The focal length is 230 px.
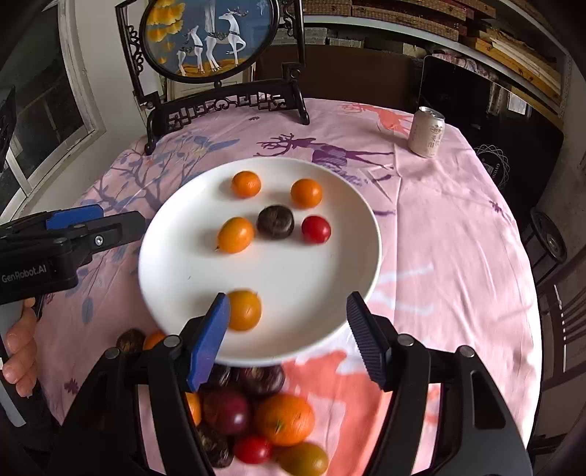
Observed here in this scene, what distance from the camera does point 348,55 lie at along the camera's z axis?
77.1cm

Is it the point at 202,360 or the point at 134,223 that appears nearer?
the point at 202,360

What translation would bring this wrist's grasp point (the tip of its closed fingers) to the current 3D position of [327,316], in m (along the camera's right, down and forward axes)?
(0.030, 0.028, 0.048)

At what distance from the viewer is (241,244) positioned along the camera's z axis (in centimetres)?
22.1

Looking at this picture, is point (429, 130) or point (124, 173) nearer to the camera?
point (429, 130)

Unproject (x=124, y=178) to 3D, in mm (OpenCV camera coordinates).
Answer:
(-359, -132, 379)

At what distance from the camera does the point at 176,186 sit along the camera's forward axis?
33.0 cm

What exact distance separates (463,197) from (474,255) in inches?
4.40

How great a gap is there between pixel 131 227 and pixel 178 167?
0.307 meters

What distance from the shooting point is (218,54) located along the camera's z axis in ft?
1.138

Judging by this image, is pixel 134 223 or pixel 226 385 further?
pixel 226 385

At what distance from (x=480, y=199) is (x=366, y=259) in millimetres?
267

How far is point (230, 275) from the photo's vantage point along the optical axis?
0.222m

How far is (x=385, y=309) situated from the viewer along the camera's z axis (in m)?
0.195

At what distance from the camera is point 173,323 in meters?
0.169

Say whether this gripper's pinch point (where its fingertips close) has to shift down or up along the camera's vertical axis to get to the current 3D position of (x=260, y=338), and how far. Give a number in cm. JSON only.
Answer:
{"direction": "down", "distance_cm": 4.8}

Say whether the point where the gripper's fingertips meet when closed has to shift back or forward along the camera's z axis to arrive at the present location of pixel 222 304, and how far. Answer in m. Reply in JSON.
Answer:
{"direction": "back", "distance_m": 0.022}

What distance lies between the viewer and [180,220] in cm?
25.9

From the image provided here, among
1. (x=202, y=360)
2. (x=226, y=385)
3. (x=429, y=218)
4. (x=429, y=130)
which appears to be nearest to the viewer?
(x=202, y=360)

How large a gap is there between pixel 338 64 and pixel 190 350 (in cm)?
118.5

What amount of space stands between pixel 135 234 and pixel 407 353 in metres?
0.152

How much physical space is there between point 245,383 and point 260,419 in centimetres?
3.4

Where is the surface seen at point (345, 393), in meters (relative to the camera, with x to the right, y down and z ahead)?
(0.047, 0.128, 0.152)

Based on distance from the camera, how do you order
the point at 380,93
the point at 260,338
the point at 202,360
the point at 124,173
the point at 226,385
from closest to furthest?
the point at 202,360 → the point at 226,385 → the point at 260,338 → the point at 124,173 → the point at 380,93

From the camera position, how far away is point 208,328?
0.087 metres

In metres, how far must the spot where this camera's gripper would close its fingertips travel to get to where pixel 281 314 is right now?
0.074

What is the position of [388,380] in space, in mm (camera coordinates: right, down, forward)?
(34, 50, 62)
